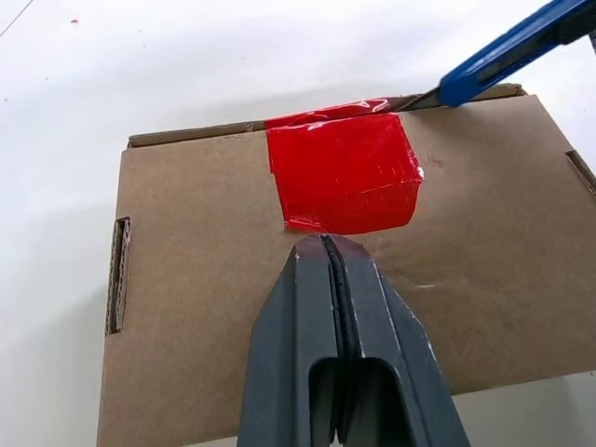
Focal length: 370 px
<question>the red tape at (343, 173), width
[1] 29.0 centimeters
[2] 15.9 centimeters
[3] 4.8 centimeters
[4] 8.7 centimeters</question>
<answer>[3] 4.8 centimeters</answer>
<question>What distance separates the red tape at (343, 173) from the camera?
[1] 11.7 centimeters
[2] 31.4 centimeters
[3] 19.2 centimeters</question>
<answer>[1] 11.7 centimeters</answer>
